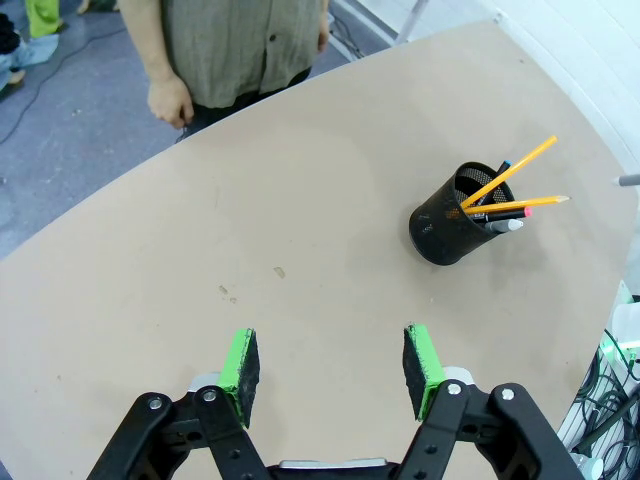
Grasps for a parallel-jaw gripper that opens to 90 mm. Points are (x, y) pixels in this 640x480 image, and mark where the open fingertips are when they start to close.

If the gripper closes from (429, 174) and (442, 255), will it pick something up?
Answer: No

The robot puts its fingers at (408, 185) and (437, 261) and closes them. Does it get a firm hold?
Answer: No

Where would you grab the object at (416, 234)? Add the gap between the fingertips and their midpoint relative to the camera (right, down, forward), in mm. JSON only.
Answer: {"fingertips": [[482, 160], [503, 238]], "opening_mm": 90, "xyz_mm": [177, -48, 338]}

